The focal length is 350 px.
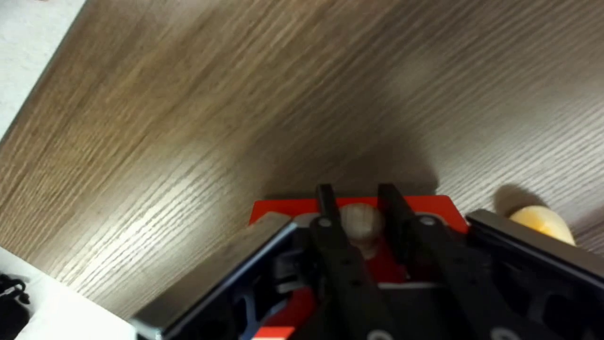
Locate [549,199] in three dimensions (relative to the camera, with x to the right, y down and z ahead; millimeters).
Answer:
(149, 17, 210)

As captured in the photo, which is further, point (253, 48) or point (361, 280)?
point (253, 48)

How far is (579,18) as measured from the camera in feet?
0.528

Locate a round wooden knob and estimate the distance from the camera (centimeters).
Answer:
[362,224], 16.4 centimeters

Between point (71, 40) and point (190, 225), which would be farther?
point (190, 225)

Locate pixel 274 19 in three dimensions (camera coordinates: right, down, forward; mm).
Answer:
(-14, -75, 171)

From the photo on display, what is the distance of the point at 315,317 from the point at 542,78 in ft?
0.560

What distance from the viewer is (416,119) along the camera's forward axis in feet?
0.630

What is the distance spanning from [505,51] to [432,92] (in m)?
0.038

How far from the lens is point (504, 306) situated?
7.8 cm

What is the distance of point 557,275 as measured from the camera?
108 millimetres

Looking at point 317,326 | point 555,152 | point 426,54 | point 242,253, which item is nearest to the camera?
point 317,326

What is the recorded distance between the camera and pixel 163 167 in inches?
8.65

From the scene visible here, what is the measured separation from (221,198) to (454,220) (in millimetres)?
143

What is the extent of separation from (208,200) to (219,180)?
0.060ft

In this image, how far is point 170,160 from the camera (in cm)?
21.7

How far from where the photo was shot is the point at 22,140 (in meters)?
0.217

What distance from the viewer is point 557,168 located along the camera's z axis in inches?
7.86
